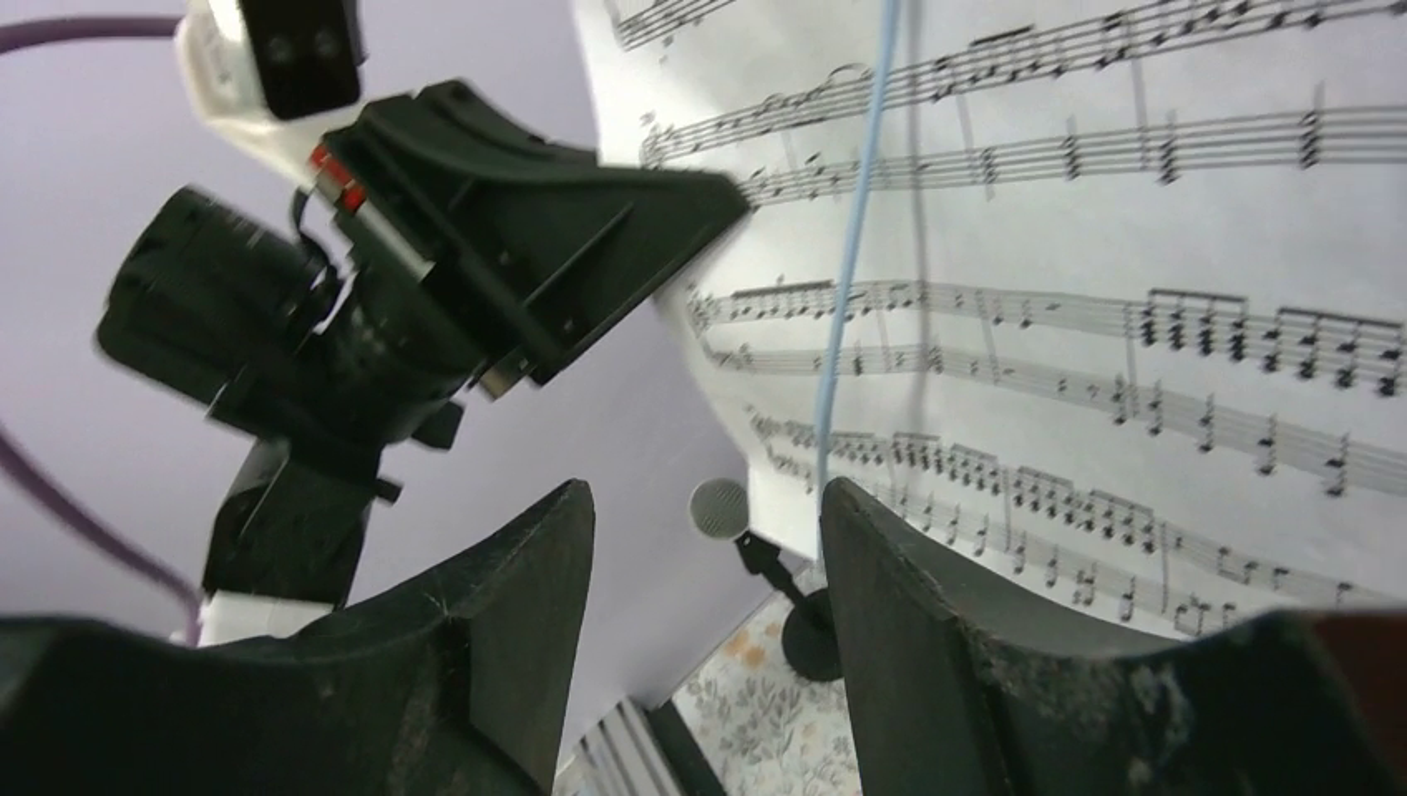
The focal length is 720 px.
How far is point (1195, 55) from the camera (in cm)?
10.7
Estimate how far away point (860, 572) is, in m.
0.110
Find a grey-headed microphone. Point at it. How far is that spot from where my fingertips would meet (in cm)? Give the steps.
Where the fingertips would meet: pixel (706, 494), depth ≈ 14.9 cm
Grey-headed microphone: pixel (719, 506), depth ≈ 56.5 cm
Ahead = object depth - fingertip depth = 56.5 - 14.9 = 41.6 cm
Right of the fingertips ≈ 0.8 cm
Down from the fingertips ≈ 6.1 cm
Distance = √(ahead² + right² + down²) = √(41.6² + 0.8² + 6.1²) = 42.1 cm
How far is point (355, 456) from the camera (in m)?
0.299
